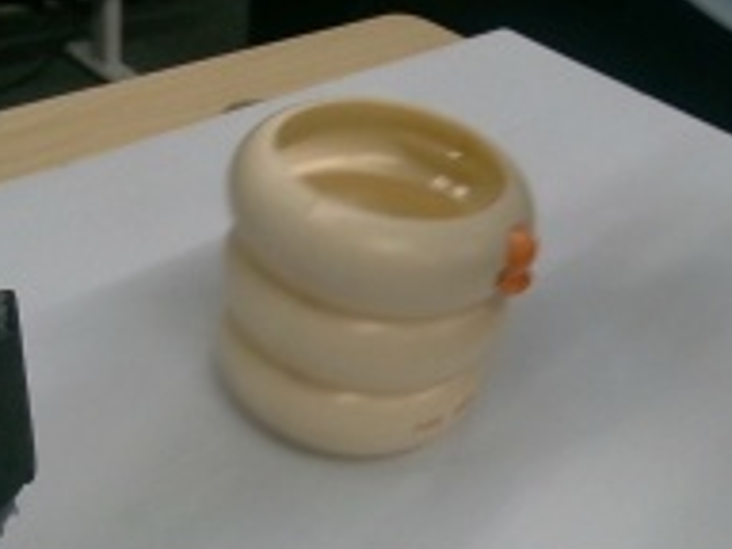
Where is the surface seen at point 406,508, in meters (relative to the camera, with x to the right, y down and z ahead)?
(0.014, 0.080, 0.284)

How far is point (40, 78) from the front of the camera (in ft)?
5.915

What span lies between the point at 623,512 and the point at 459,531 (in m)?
0.065

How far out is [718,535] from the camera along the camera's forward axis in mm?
300

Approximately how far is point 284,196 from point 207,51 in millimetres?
1903

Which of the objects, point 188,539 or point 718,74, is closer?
point 188,539

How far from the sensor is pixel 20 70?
1.819 meters

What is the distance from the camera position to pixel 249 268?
0.879 ft

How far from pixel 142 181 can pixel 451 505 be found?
224mm

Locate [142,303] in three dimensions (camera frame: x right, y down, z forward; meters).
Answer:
(-0.092, 0.012, 0.340)

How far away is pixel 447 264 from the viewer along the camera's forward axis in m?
0.245

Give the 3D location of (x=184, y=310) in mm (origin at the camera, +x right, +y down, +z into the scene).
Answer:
(-75, 15, 342)

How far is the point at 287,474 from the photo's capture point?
0.940 feet

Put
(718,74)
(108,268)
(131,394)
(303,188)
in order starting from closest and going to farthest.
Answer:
1. (303,188)
2. (131,394)
3. (108,268)
4. (718,74)

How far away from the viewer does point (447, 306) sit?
0.254 m

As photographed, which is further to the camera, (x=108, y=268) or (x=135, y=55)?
(x=135, y=55)

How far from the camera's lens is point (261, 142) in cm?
26.4

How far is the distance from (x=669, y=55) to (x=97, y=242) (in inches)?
44.24

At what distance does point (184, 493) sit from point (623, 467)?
164 mm

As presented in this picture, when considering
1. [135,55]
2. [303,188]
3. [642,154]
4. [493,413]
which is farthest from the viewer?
[135,55]

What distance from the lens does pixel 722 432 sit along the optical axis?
1.125 ft

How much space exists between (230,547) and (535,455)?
0.121m

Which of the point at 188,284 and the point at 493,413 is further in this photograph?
the point at 188,284
